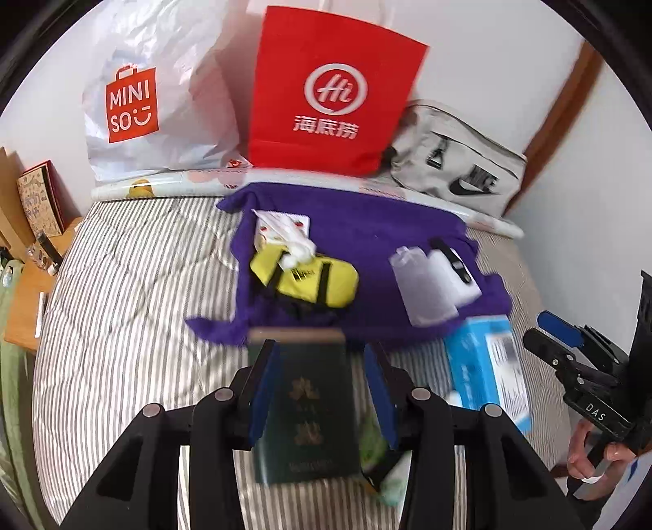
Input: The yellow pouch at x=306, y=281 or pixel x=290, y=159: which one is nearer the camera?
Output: The yellow pouch at x=306, y=281.
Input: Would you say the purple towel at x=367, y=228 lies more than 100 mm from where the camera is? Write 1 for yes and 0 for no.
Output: 1
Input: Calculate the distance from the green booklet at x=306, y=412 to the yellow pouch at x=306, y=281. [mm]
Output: 128 mm.
